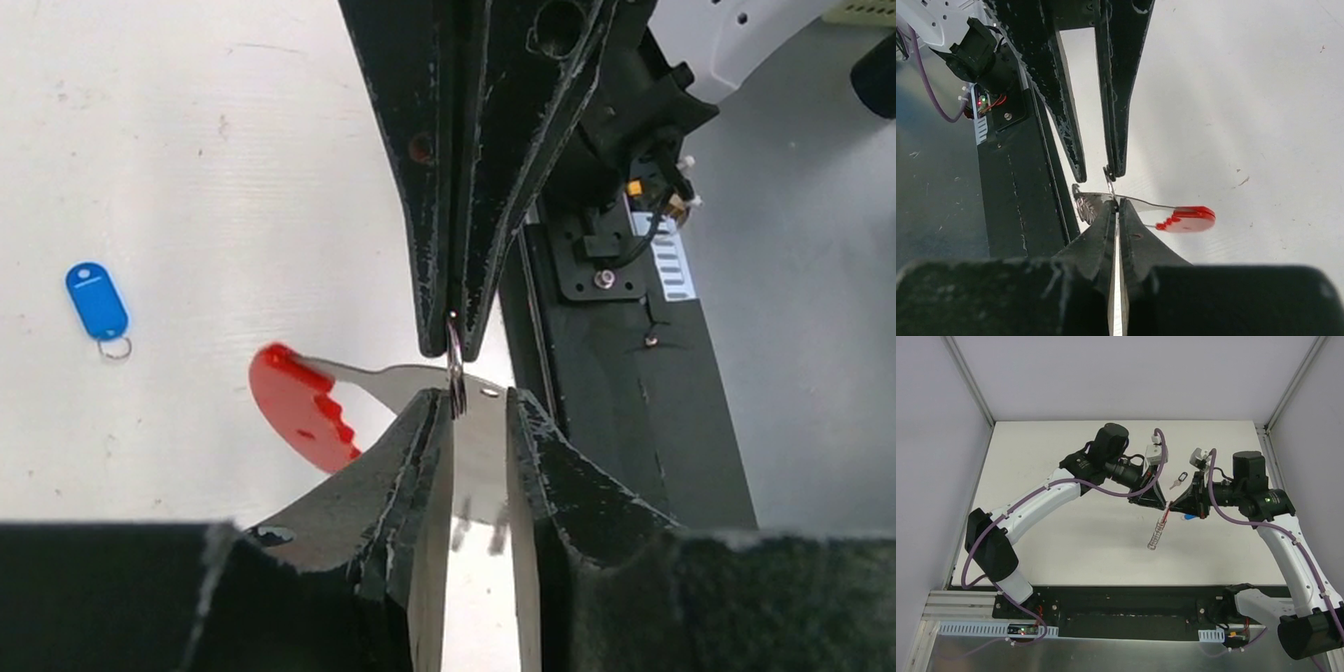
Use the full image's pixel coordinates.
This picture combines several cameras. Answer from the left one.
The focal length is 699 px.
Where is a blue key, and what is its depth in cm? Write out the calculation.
Location: (98, 302)
Edge pixels: (80, 263), (122, 358)
Size in the image = sqrt((122 - 80)**2 + (358 - 263)**2) = 104 px
Actual size ~ 6.0 cm
Depth = focal length * actual size / size in the image = 699 * 6.0 / 104 = 40.3 cm
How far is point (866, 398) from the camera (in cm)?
54.8
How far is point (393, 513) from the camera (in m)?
0.080
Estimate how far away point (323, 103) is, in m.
0.480
